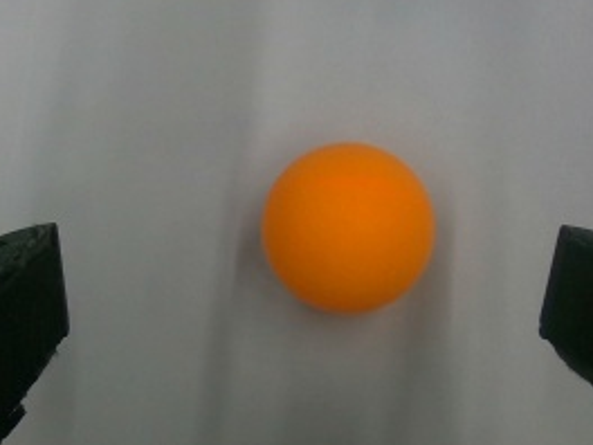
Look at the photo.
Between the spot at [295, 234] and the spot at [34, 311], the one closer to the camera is the spot at [34, 311].
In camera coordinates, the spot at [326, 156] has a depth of 110 mm.
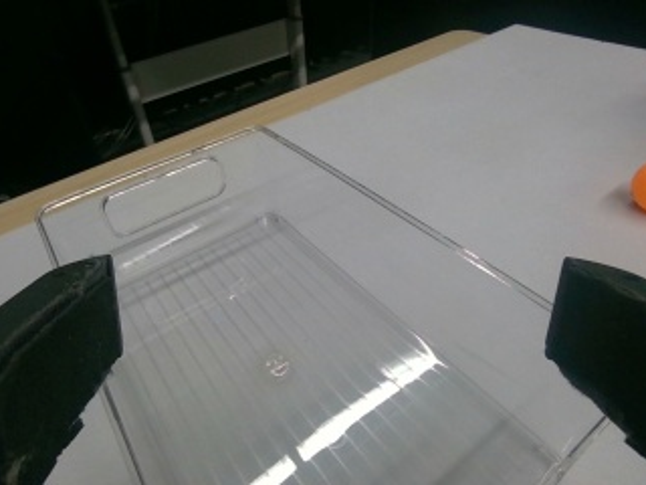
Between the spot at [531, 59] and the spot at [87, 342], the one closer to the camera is the spot at [87, 342].
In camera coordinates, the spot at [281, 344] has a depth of 262 mm.
